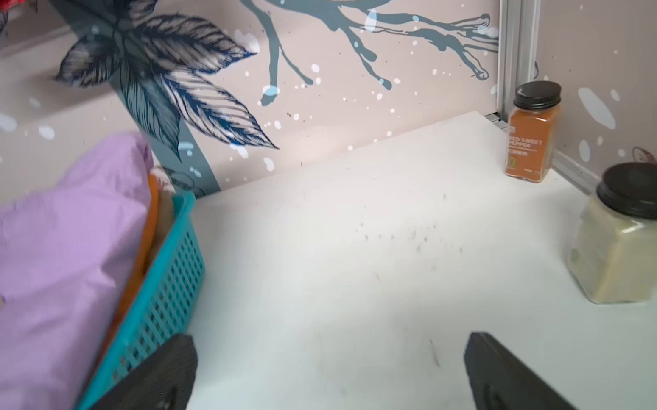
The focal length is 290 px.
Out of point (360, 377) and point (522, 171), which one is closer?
point (360, 377)

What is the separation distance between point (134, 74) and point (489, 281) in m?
0.602

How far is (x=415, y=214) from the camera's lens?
38.4 centimetres

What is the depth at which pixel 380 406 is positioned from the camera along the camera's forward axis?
0.239 metres

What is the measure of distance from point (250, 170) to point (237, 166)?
28 millimetres

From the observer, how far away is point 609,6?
0.346 meters

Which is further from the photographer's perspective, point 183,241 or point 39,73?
point 39,73

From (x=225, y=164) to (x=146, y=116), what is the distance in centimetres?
15.9

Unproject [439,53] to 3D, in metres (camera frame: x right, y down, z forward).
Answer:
(0.192, -0.247, 0.481)

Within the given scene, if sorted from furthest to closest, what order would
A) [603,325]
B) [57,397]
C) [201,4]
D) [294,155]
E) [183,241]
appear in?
1. [294,155]
2. [201,4]
3. [183,241]
4. [603,325]
5. [57,397]

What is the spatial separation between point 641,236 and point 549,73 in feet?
1.216

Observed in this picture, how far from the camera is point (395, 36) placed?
0.468 meters

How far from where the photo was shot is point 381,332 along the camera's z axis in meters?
0.281

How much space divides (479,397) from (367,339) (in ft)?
0.655

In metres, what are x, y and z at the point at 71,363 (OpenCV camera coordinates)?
(-0.180, 0.103, 0.205)

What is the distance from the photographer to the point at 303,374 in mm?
271

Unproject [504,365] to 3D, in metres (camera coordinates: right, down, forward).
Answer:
(0.050, 0.042, 0.084)

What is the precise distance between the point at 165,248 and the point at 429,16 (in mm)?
494

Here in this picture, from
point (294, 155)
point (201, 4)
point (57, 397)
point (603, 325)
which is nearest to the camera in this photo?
point (57, 397)

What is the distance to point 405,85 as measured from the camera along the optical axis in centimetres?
50.8

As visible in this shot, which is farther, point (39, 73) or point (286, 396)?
point (39, 73)

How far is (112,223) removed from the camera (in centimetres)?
27.7

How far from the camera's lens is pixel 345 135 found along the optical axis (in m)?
0.556
